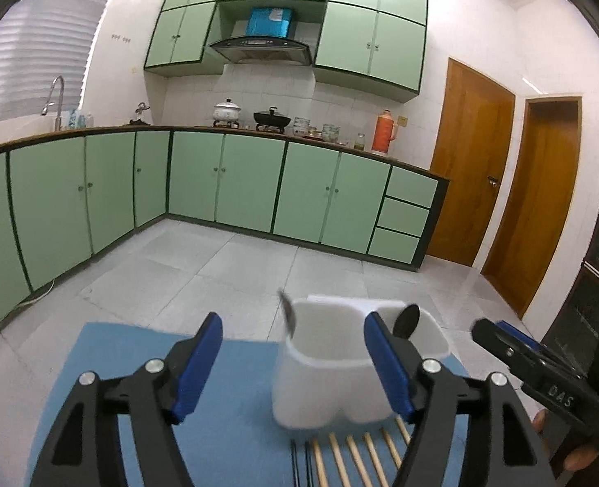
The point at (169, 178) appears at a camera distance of 1.85 m.
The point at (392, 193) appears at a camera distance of 1.69 m.
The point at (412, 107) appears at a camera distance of 1.89 m.
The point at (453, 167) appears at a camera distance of 2.03 m.
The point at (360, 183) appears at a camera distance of 1.69 m.
